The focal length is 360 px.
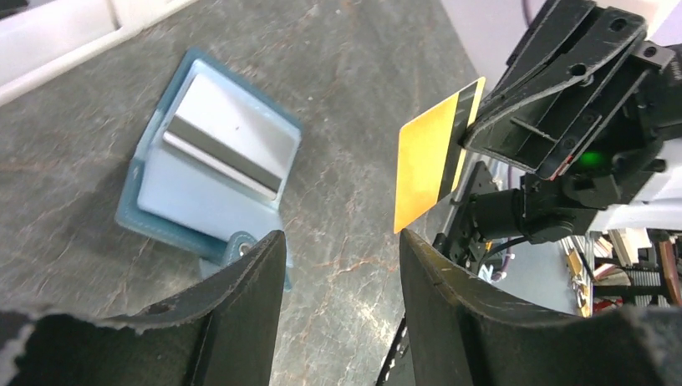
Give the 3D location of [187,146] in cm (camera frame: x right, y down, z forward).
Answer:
(-9.6, -2.9, 22.7)

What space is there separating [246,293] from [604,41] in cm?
23.2

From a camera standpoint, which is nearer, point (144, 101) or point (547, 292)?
point (144, 101)

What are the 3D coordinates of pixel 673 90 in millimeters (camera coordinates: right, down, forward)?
(230, -71, 245)

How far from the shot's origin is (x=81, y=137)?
0.197 meters

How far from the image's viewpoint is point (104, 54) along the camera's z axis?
0.700ft

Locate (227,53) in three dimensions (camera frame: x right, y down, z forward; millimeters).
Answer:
(-86, -105, 274)

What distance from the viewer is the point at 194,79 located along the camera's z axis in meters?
0.238

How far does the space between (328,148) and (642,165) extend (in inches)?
10.39

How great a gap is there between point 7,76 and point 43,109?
0.127ft

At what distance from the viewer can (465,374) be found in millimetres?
67

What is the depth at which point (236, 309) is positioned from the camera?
0.264 ft

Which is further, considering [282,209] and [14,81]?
[282,209]

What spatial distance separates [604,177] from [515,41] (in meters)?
0.399

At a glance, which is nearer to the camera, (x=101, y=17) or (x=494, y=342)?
(x=494, y=342)

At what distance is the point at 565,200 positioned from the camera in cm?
37.9

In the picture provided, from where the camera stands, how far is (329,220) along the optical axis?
0.314 metres

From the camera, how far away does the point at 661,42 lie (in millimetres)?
521

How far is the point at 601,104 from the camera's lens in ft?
0.732

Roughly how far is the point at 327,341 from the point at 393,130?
23.6 centimetres

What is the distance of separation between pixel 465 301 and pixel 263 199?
0.658ft

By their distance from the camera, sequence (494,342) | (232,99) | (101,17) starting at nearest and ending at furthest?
1. (494,342)
2. (101,17)
3. (232,99)

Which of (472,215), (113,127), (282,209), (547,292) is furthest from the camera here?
(547,292)
